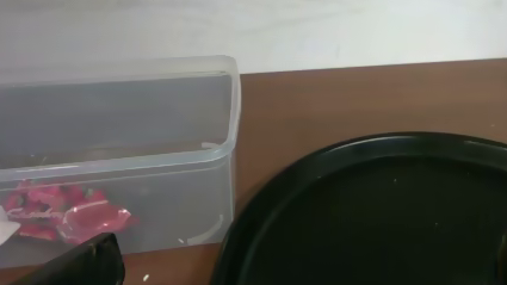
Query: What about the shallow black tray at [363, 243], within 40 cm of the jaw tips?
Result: yes
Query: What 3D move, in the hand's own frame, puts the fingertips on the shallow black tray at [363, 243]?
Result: 4.2 cm right, 16.0 cm down, 16.6 cm forward
